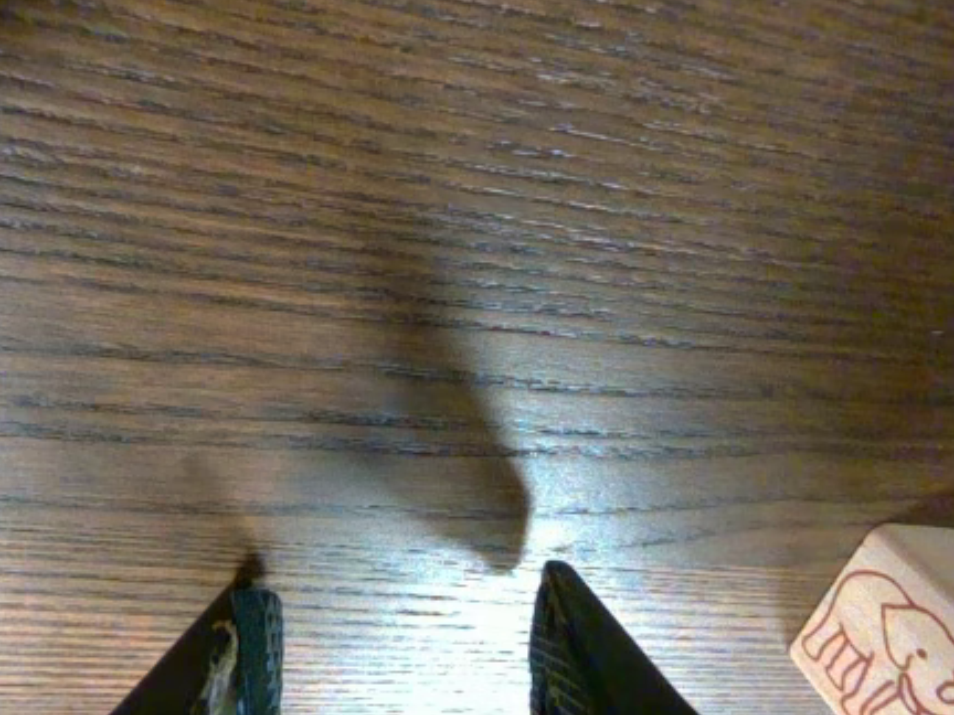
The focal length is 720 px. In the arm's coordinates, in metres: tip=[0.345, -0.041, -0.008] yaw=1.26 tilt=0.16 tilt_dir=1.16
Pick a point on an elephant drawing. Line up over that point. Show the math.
Elephant drawing: pixel (930, 649)
Going straight down, the gripper lands at: (367, 590)
Gap right in the image ~ 0.078 m
Gap up in the image ~ -0.007 m
Image right, in the arm's axes = (cos(yaw), sin(yaw)) = (cos(1.26), sin(1.26)) = (0.306, 0.952)
Image up, in the arm's axes = (-sin(yaw), cos(yaw)) = (-0.952, 0.306)
Move = gap right * image right + gap up * image up = 0.078 * (0.306, 0.952) + (-0.007) * (-0.952, 0.306) = (0.031, 0.072) m
Goal = tip + move = (0.345, -0.041) + (0.031, 0.072) = (0.376, 0.031) m
Distance to move = sqrt(0.031**2 + 0.072**2) = 0.078 m
Lined up before moving (within 0.02 m)? 0.078 >= 0.02, so no
